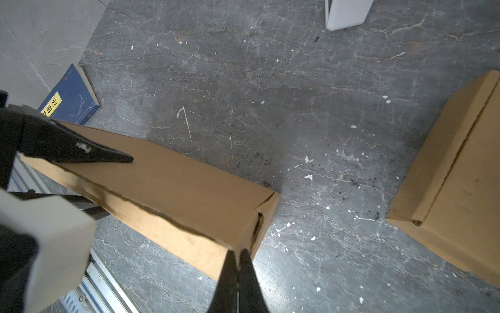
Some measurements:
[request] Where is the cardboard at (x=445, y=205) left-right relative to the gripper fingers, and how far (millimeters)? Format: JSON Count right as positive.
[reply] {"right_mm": 202}
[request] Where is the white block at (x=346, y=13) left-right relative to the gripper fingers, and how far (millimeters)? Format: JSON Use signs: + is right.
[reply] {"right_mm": 146}
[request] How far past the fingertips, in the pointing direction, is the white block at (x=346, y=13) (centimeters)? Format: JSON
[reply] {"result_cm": 22.3}
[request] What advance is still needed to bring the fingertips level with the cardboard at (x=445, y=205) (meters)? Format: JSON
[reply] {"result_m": 0.068}
